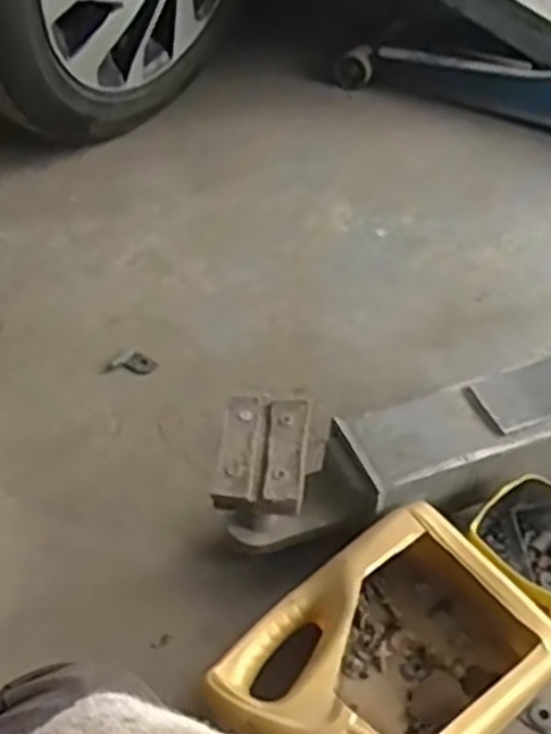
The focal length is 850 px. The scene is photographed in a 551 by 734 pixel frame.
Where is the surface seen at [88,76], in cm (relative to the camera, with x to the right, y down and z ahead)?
(-27.9, -42.9, 127.5)

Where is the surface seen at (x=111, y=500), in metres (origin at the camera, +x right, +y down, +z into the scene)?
(-0.171, 0.140, 0.870)

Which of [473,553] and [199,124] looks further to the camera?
[199,124]

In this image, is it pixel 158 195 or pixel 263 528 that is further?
pixel 158 195

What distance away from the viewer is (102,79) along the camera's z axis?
4.293ft

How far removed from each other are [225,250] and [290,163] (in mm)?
248

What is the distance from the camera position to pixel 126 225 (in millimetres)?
1277

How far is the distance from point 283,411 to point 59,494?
0.259 metres

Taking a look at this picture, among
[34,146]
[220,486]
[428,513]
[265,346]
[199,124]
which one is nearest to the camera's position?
[220,486]

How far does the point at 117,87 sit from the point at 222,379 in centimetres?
54.3

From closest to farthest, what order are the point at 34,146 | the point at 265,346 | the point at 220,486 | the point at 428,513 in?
1. the point at 220,486
2. the point at 428,513
3. the point at 265,346
4. the point at 34,146

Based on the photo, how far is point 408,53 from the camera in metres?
1.564

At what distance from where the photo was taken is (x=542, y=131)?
1.559m

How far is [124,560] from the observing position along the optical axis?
0.870 meters

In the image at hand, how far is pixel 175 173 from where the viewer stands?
1.388 m

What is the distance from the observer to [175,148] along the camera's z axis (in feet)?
4.694

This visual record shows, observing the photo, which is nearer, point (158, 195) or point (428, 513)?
point (428, 513)

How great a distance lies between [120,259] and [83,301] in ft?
0.356

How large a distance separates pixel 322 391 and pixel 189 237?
344mm

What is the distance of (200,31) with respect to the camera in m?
1.431

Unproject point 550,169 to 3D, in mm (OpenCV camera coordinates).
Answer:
(443, -318, 1466)

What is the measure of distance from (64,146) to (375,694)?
0.953 m

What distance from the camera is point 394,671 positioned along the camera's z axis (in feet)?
2.741
